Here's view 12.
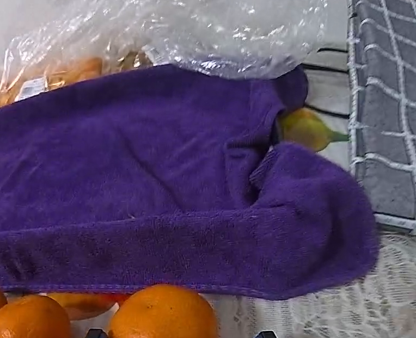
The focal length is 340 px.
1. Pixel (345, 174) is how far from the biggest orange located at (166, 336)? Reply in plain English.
Somewhere around 4.3 in.
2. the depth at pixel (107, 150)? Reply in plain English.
That's 10.2 in.
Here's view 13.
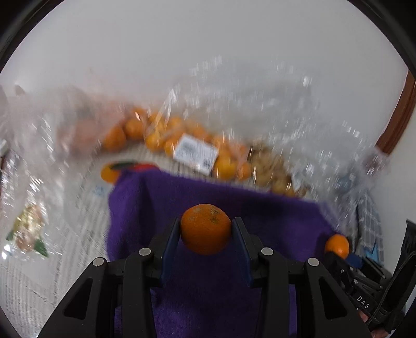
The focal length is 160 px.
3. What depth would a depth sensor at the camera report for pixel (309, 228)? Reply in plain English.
8.6 in.
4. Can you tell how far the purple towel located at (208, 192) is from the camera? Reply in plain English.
It's 7.2 in away.
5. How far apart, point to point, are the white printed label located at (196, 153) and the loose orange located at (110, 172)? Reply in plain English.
Estimated: 4.9 in.
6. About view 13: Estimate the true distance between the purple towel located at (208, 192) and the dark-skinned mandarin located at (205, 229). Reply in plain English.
~3.1 in
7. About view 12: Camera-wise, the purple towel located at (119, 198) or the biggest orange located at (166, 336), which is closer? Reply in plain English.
the biggest orange
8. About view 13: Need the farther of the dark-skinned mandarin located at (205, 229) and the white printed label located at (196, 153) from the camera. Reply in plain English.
Looks like the white printed label.
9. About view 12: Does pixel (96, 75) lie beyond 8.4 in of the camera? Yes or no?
yes
